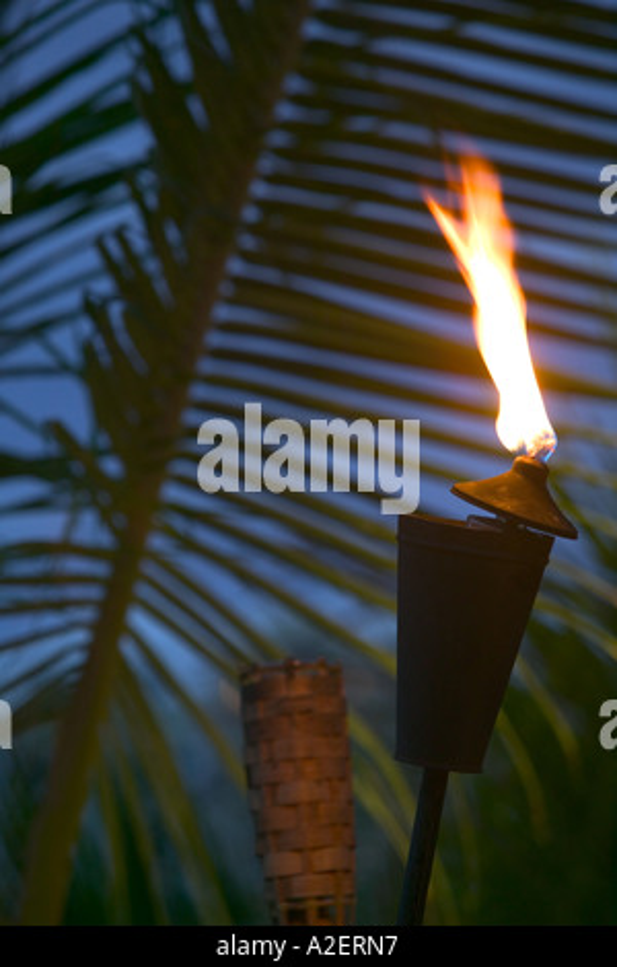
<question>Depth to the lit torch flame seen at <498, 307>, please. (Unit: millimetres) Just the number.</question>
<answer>1585</answer>
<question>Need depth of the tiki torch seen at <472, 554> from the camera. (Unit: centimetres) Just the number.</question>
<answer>134.5</answer>
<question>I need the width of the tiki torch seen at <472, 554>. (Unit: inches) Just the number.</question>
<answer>3.8</answer>
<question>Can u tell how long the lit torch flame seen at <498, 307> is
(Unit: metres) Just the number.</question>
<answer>0.242</answer>
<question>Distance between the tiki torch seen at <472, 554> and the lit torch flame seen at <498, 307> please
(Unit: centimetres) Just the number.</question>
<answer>30.7</answer>
